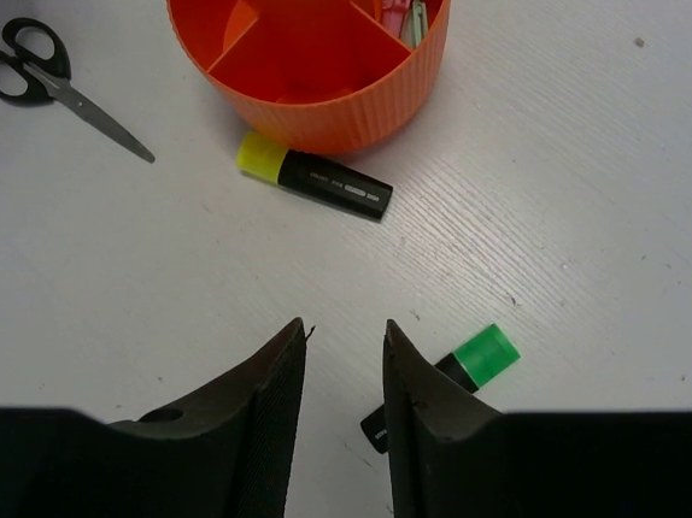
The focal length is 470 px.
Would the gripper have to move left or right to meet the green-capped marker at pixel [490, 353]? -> right
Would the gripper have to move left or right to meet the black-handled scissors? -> left
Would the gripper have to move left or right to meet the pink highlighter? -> right
